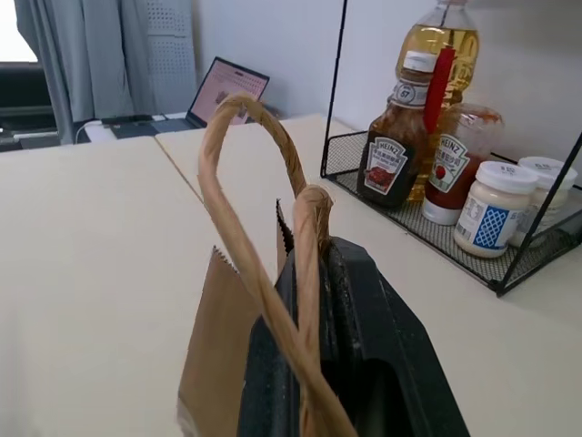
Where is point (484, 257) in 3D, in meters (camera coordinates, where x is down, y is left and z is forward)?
(0.042, -0.219, 0.394)

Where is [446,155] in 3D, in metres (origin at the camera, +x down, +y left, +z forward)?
(-0.074, -0.188, 0.417)

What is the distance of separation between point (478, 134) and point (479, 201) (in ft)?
0.246

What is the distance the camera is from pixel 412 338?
0.063m

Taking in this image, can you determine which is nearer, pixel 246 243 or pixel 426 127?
pixel 246 243

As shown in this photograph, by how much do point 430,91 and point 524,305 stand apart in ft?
0.815

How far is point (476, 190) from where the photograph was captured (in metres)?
0.378

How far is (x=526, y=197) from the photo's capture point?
35.8 centimetres

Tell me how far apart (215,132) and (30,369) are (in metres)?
0.271

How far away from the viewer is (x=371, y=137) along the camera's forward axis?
451 mm

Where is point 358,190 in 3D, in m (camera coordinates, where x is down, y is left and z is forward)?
(-0.038, -0.099, 0.488)

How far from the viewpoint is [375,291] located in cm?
6.9

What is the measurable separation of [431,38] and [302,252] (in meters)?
0.426

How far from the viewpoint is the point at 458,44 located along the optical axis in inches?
15.81

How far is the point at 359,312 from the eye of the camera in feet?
0.210

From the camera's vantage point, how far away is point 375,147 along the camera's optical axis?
0.451 m

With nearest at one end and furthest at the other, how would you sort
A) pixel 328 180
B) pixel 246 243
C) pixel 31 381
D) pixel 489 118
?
pixel 246 243 → pixel 31 381 → pixel 489 118 → pixel 328 180

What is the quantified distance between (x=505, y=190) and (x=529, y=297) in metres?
0.108

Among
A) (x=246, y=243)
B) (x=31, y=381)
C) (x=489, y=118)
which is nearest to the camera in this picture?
(x=246, y=243)

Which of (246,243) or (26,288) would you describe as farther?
(26,288)

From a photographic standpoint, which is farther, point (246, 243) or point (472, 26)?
point (472, 26)

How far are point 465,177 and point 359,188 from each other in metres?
0.131

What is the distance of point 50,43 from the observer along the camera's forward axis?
1354 mm
